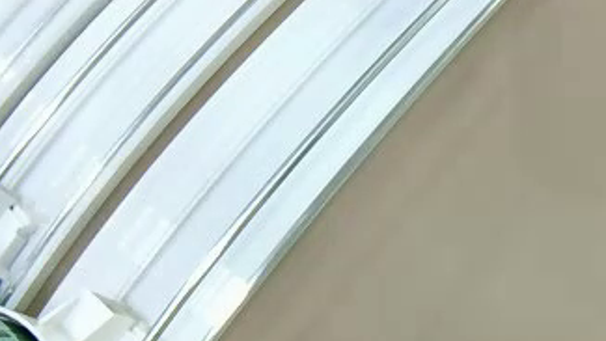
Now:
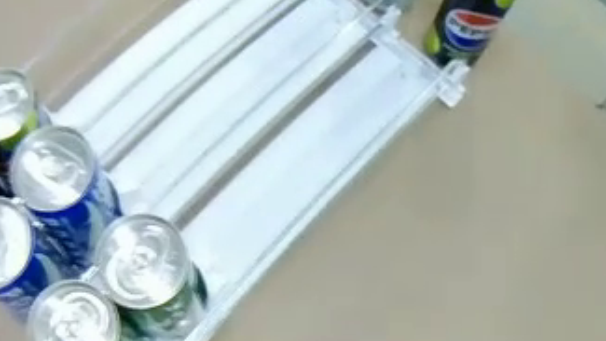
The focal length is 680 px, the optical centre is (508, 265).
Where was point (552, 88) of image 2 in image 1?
out of view
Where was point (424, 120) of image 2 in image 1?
out of view
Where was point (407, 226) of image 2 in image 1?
[512, 193]
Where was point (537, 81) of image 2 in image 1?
out of view
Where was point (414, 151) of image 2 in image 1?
[517, 53]
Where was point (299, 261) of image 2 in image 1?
[304, 280]
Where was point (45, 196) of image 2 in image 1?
out of view
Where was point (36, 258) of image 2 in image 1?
out of view
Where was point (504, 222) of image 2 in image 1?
out of view
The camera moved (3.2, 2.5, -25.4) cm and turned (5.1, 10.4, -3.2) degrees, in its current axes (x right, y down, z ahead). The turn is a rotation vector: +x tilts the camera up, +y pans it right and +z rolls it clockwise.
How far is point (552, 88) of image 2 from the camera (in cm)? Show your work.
Match in image 1: out of view, so can't triangulate
Estimated depth: about 60.6 cm
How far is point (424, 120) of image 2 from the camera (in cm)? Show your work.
Match in image 1: out of view, so can't triangulate
Estimated depth: about 55.3 cm
